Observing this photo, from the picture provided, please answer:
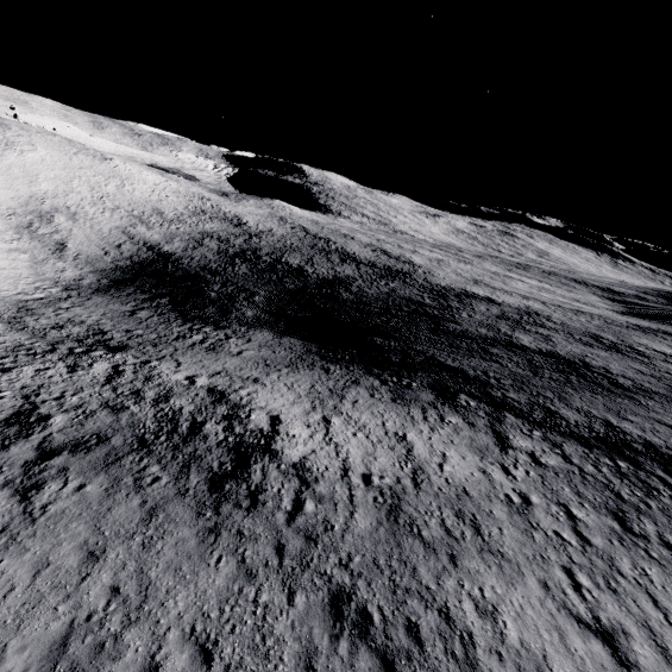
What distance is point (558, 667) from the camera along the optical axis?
29.3 feet

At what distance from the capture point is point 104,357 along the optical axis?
2762 cm

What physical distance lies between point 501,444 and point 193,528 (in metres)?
15.6

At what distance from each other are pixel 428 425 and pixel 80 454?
645 inches

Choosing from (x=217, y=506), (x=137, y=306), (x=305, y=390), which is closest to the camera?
(x=217, y=506)

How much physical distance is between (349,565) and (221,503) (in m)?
4.71

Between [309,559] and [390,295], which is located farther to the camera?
[390,295]

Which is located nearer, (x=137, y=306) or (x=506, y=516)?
(x=506, y=516)

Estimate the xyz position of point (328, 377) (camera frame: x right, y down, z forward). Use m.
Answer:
(-0.47, 3.10, 28.49)

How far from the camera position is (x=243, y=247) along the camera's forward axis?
7872 cm

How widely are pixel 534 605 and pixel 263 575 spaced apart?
298 inches

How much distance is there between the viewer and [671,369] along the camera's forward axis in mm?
39219

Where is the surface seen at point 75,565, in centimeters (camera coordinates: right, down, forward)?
(-650, 575, 988)

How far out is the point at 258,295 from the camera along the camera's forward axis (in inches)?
2177

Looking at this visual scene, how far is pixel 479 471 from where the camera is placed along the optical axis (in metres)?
17.2

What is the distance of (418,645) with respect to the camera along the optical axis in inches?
354

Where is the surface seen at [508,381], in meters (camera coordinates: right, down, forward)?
(14.14, 3.69, 30.62)

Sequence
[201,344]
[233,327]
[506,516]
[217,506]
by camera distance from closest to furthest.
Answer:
[217,506]
[506,516]
[201,344]
[233,327]

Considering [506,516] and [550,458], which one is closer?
[506,516]

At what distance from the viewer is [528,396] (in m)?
27.7

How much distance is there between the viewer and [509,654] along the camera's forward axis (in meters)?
9.06

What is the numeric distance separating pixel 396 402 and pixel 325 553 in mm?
14095

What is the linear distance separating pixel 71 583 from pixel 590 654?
1277 centimetres
